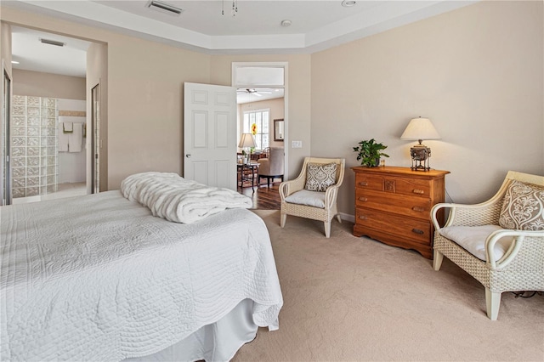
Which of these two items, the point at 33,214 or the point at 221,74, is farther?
the point at 221,74

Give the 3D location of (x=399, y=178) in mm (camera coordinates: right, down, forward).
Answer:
(1329, -22, 3092)

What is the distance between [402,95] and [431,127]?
0.69 metres

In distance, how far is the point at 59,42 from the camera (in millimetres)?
4652

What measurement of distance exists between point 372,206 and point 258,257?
2.20 meters

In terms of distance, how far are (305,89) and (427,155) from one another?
220 cm

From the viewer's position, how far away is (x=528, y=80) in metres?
2.64

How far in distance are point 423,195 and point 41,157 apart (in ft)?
23.0

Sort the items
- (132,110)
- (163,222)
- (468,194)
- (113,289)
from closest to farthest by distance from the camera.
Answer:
1. (113,289)
2. (163,222)
3. (468,194)
4. (132,110)

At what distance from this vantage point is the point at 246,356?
4.96 feet

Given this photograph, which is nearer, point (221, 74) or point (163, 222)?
point (163, 222)

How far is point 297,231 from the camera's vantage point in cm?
373

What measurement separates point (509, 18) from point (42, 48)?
6638 millimetres

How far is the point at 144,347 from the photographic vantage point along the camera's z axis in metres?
1.11

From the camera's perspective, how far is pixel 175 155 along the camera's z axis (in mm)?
4531

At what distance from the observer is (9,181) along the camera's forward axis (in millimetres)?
4348

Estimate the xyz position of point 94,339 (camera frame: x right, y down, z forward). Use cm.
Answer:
(-58, 52, 98)

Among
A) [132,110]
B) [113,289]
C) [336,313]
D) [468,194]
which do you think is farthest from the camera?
[132,110]

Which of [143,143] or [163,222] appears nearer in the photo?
[163,222]

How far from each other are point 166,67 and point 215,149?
1383 mm

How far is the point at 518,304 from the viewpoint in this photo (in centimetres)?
203

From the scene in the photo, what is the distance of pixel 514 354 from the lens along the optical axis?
1546 millimetres

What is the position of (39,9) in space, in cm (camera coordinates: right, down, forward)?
(-254, -187, 323)
